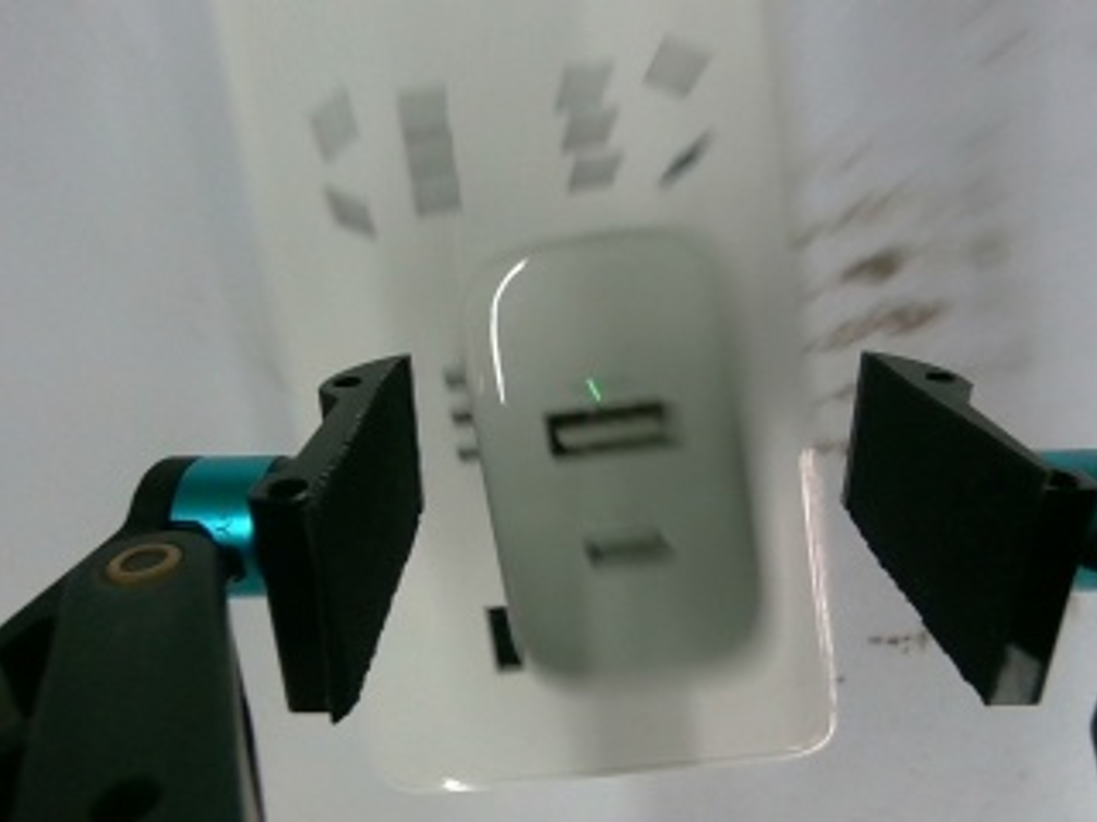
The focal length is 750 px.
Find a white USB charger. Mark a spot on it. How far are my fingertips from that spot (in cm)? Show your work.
Where the fingertips would meet: pixel (619, 453), depth ≈ 11.2 cm
White USB charger: pixel (615, 453), depth ≈ 12.6 cm
Ahead = object depth - fingertip depth = 12.6 - 11.2 = 1.4 cm
Right of the fingertips ≈ 0.0 cm
Down from the fingertips ≈ 0.1 cm
Total distance = sqrt(ahead^2 + right^2 + down^2) = sqrt(1.4^2 + 0.0^2 + 0.1^2) = 1.4 cm
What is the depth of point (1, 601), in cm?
16.9
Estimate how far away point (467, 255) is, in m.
0.123
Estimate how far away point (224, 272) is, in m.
0.153
